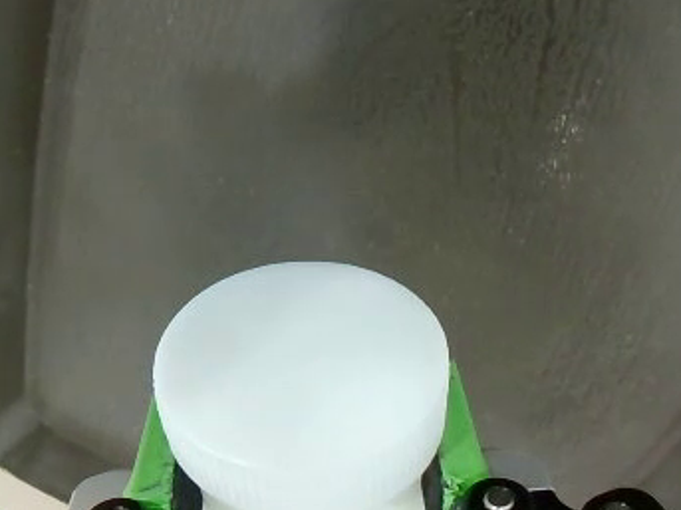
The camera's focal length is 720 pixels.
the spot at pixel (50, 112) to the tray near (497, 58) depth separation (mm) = 38
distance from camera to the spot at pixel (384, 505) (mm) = 116
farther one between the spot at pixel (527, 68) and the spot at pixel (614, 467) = spot at pixel (614, 467)
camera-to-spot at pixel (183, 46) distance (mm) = 203
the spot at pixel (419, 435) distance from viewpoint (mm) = 113
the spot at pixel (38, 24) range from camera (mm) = 200
